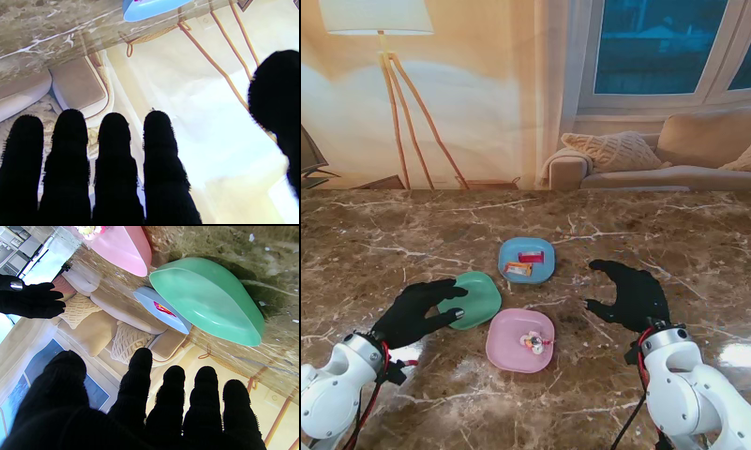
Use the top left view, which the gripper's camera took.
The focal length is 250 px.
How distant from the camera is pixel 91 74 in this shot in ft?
1.722

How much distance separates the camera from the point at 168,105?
1.929 feet

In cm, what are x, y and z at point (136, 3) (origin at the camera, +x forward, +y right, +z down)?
(31.3, -1.8, -13.5)

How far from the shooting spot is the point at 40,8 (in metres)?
0.230

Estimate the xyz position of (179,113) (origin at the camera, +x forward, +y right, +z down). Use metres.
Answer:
(0.593, 0.066, 0.004)

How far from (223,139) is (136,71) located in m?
0.256

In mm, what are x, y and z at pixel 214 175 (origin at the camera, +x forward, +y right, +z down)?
(589, 140, 140)

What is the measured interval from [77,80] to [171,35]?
26.2 cm

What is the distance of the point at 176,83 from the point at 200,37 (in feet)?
0.467

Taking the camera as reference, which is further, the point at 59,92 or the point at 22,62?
the point at 59,92

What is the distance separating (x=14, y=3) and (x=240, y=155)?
1.854 feet

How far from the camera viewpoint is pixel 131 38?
0.533 meters

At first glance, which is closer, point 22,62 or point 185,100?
point 22,62

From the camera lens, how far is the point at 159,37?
2.004 ft

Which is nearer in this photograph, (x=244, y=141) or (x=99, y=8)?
(x=99, y=8)

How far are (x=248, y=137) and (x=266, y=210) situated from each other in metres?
0.167

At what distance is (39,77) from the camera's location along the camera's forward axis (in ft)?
1.520

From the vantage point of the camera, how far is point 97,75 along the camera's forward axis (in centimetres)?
53.1

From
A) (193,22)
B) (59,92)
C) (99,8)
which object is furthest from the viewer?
(193,22)

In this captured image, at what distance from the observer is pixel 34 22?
0.831 feet

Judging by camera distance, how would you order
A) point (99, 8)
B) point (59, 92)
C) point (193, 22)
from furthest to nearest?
point (193, 22) > point (59, 92) > point (99, 8)

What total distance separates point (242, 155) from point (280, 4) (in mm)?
450

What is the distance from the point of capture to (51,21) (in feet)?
0.895
